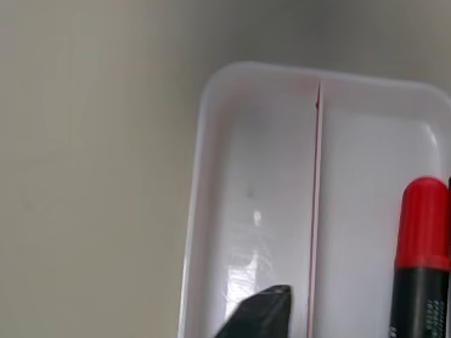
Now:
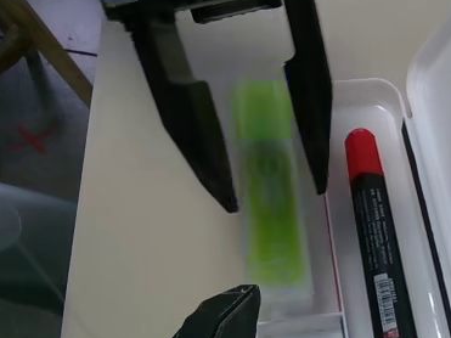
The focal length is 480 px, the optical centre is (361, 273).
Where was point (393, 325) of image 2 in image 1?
out of view
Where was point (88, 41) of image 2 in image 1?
out of view
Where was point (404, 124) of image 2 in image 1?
out of view
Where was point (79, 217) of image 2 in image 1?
out of view
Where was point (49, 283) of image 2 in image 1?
out of view
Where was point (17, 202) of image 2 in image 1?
out of view
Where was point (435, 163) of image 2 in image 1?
out of view
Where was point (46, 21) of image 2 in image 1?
out of view
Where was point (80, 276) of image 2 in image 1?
out of view
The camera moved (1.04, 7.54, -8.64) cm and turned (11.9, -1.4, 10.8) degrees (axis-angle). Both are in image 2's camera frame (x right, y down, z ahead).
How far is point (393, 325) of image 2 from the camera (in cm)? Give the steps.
Same point in image 1: out of view, so can't triangulate
Depth ≈ 19.9 cm
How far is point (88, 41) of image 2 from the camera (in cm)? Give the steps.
Same point in image 1: out of view, so can't triangulate
Depth ≈ 123.8 cm
